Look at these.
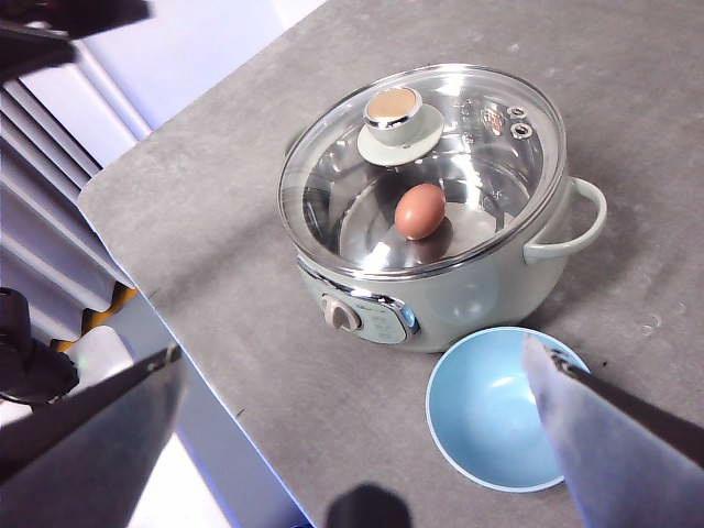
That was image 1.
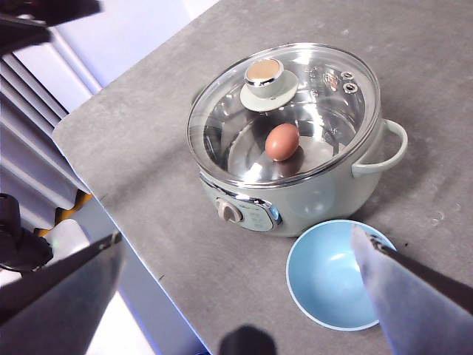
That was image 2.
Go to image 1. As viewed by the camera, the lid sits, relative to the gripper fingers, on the right.
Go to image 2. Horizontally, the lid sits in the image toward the right.
